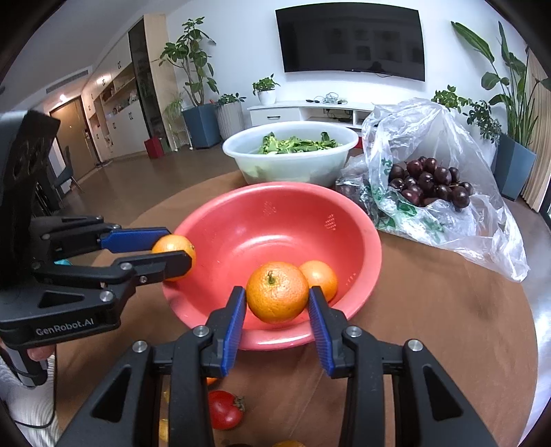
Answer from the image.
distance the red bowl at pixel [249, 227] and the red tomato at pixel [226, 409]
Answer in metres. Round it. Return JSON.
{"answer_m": 0.20}
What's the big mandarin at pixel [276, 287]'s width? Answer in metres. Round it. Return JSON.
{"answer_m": 0.03}
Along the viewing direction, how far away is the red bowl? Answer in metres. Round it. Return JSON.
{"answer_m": 0.26}
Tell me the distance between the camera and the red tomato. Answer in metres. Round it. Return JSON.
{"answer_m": 0.11}
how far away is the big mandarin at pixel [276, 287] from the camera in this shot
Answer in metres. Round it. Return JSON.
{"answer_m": 0.11}
